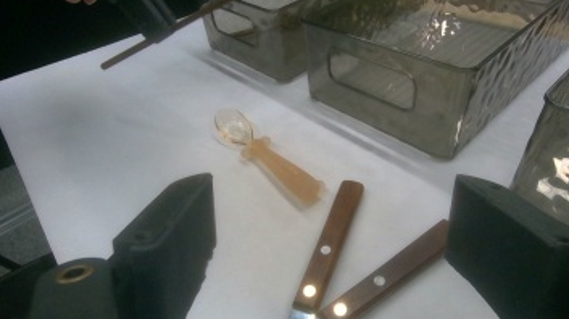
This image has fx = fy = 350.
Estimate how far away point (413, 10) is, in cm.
40.7
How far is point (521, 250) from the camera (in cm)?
7.2
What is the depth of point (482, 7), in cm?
42.4
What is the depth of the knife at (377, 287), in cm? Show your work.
Real size ≈ 1.3 cm
Endpoints: (369, 276), (384, 296)
Size in the image = sqrt((384 - 369)^2 + (296 - 276)^2) = 25 px
Distance from the camera = focal length * real size / size in the image = 350 * 1.3 / 25 = 18.2 cm
